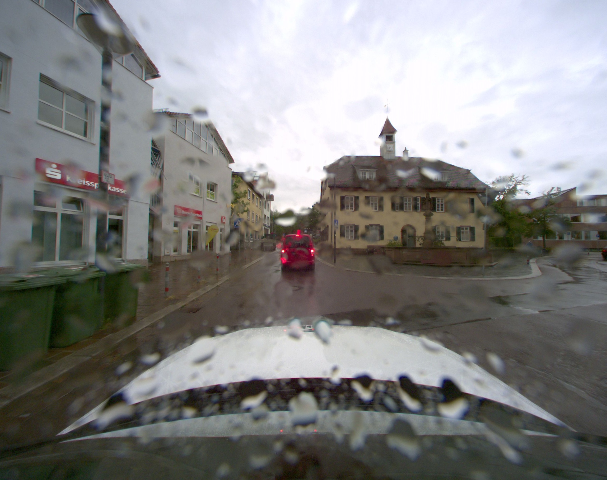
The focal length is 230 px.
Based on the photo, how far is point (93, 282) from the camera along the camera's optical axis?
12.2 ft

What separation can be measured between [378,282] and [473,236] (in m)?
22.4

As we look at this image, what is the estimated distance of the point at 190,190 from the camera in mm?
17802

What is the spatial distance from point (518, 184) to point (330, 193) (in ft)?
86.7

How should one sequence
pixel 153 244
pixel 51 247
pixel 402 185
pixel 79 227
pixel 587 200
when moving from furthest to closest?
1. pixel 587 200
2. pixel 402 185
3. pixel 153 244
4. pixel 79 227
5. pixel 51 247

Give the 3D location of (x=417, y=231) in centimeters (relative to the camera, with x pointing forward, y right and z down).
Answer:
(2438, 1224, -85)

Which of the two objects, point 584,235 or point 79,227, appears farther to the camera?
point 584,235

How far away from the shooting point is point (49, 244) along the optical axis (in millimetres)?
8155

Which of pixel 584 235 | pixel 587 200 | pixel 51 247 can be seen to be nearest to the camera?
pixel 51 247

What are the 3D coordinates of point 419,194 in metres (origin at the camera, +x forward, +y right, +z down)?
(24.51, 12.60, -4.86)

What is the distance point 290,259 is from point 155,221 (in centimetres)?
981

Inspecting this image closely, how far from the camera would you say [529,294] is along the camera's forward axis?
20.6 ft

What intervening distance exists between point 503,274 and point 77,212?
17176 mm

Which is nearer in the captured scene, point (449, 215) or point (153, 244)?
point (153, 244)

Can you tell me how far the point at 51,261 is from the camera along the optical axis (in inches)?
320

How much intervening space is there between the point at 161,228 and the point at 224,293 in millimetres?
6684

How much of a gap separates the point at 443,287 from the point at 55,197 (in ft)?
43.8

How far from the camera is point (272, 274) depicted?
1089 centimetres

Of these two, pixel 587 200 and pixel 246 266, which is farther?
pixel 587 200

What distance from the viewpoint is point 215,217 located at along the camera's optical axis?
20.5m

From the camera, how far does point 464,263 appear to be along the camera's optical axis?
42.3 feet

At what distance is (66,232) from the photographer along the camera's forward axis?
28.4 ft

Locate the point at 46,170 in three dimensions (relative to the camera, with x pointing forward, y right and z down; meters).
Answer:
(7.61, -8.29, -2.23)
